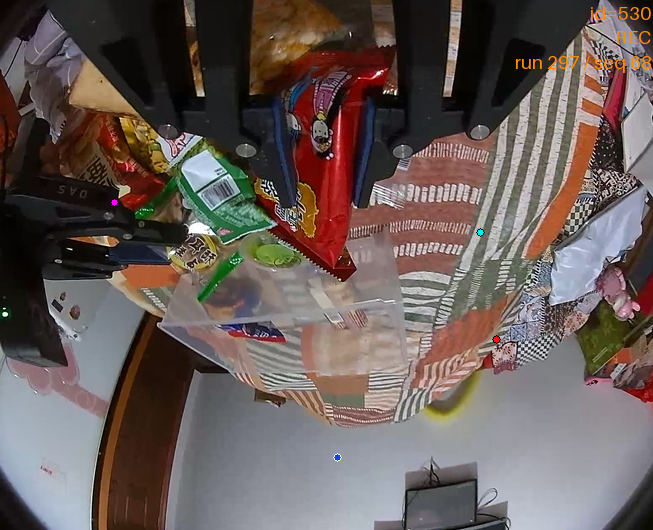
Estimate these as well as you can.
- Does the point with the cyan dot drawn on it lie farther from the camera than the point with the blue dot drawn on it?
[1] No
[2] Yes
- 1
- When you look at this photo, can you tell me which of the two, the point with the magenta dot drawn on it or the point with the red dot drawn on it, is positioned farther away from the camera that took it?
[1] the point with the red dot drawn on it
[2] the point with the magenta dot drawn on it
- 1
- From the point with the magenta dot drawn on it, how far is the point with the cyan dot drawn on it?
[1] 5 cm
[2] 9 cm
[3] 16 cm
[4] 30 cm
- 4
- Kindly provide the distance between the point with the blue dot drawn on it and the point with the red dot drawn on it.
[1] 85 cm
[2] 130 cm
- 2
